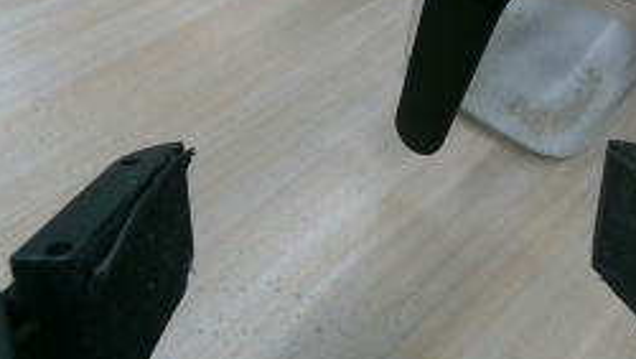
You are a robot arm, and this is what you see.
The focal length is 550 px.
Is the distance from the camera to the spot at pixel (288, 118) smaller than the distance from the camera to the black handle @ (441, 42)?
No.
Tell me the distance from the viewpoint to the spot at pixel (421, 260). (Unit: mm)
155 mm.
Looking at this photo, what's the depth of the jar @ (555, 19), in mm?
136 mm.
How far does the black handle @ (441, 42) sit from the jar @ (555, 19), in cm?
3.4 cm.
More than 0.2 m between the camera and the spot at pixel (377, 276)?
No.
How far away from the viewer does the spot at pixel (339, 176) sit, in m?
0.171 m.
